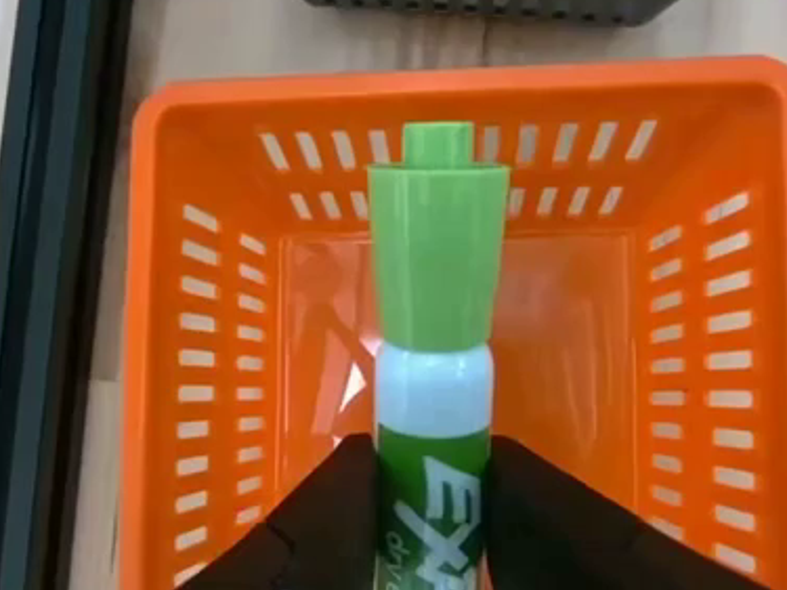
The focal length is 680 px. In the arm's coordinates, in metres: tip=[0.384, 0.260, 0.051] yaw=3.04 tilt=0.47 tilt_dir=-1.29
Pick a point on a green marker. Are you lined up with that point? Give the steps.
Green marker: at (441, 284)
Going straight down, the gripper lands at: (434, 471)
Offset right in the image ≈ 0.004 m
Offset up in the image ≈ 0.026 m
Image right, in the arm's axes = (cos(yaw), sin(yaw)) = (cos(3.04), sin(3.04)) = (-0.995, 0.101)
Image up, in the arm's axes = (-sin(yaw), cos(yaw)) = (-0.101, -0.995)
Move = offset right × image right + offset up × image up = 0.004 × (-0.995, 0.101) + 0.026 × (-0.101, -0.995) = (-0.007, -0.025) m
Target = tip + move = (0.384, 0.260) + (-0.007, -0.025) = (0.377, 0.235) m
Distance to move = √((-0.007)² + (-0.025)²) = 0.026 m
Lined up (within 0.02 m)? 0.026 ≥ 0.02, so no
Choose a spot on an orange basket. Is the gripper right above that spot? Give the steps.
Orange basket: at (189, 368)
Going straight down, the gripper lands at: (434, 471)
Offset right in the image ≈ -0.048 m
Offset up in the image ≈ 0.018 m
Image right, in the arm's axes = (cos(yaw), sin(yaw)) = (cos(3.04), sin(3.04)) = (-0.995, 0.101)
Image up, in the arm's axes = (-sin(yaw), cos(yaw)) = (-0.101, -0.995)
Move = offset right × image right + offset up × image up = -0.048 × (-0.995, 0.101) + 0.018 × (-0.101, -0.995) = (0.046, -0.023) m
Target = tip + move = (0.384, 0.260) + (0.046, -0.023) = (0.430, 0.237) m
Distance to move = √(0.046² + (-0.023)²) = 0.051 m
Lined up (within 0.02 m)? 0.051 ≥ 0.02, so no
